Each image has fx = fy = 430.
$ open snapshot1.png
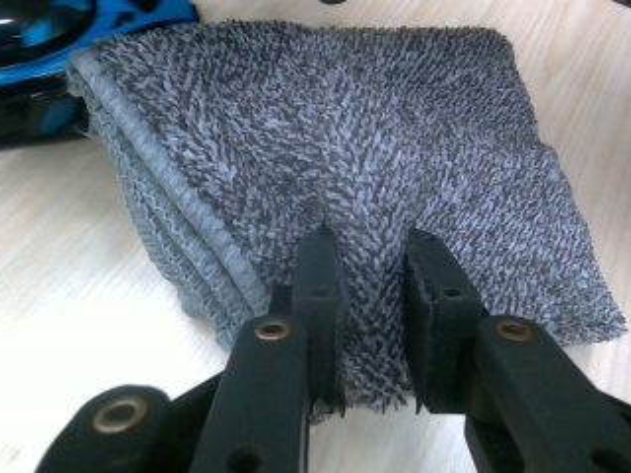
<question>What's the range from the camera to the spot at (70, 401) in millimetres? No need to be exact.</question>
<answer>Seen from the camera, the spot at (70, 401) lies at a depth of 111 mm.</answer>
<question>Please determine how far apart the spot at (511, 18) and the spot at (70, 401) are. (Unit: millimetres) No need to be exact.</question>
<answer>The Euclidean distance from the spot at (511, 18) to the spot at (70, 401) measures 234 mm.</answer>
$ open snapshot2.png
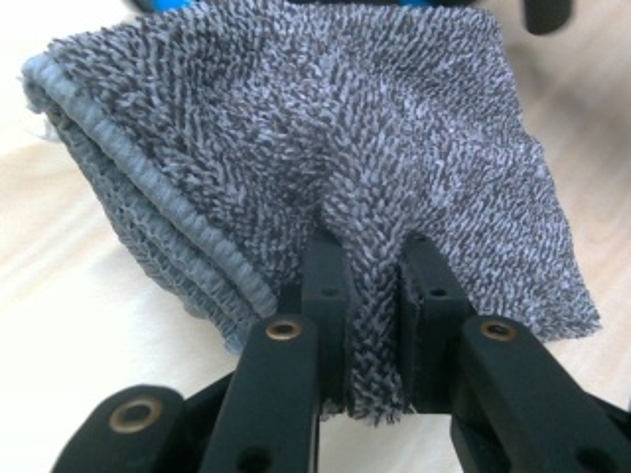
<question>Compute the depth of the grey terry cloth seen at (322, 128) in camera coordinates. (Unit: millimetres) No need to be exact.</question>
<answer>In this image, the depth of the grey terry cloth seen at (322, 128) is roughly 86 mm.</answer>
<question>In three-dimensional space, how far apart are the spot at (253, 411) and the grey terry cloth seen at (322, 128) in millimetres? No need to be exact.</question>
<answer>As the crow flies, the spot at (253, 411) to the grey terry cloth seen at (322, 128) is 55 mm.</answer>
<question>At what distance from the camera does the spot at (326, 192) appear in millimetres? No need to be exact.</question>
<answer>In camera coordinates, the spot at (326, 192) has a depth of 85 mm.</answer>
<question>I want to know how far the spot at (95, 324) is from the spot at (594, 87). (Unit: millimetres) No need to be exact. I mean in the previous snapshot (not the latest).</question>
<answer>The segment joining the spot at (95, 324) and the spot at (594, 87) has a length of 225 mm.</answer>
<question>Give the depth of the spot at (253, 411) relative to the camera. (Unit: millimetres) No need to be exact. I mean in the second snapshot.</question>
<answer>Looking through the camera, the spot at (253, 411) is about 52 mm away.</answer>
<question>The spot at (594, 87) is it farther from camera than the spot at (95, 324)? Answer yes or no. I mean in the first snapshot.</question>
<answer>Yes</answer>
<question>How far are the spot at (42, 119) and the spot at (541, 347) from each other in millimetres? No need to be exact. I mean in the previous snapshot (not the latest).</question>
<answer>The distance separating the spot at (42, 119) and the spot at (541, 347) is roughly 142 mm.</answer>
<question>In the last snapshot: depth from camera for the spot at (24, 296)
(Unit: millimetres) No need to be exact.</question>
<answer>The z-distance from the camera to the spot at (24, 296) is 143 mm.</answer>
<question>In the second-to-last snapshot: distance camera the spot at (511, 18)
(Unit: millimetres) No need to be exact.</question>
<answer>The distance from the camera to the spot at (511, 18) is 202 mm.</answer>
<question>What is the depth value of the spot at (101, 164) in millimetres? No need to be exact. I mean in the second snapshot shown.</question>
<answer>Looking through the camera, the spot at (101, 164) is about 81 mm away.</answer>
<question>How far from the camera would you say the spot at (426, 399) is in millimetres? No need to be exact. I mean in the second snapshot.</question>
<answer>The depth of the spot at (426, 399) is 74 mm.</answer>
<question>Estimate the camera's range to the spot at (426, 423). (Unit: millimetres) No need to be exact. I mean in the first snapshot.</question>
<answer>The camera's distance to the spot at (426, 423) comes out to 124 mm.</answer>
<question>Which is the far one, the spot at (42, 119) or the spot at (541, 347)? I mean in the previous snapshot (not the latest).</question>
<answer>Of the spot at (42, 119) and the spot at (541, 347), the more remote from the camera is the spot at (42, 119).</answer>
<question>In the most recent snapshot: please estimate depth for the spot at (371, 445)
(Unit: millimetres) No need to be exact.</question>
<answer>Looking through the camera, the spot at (371, 445) is about 145 mm away.</answer>
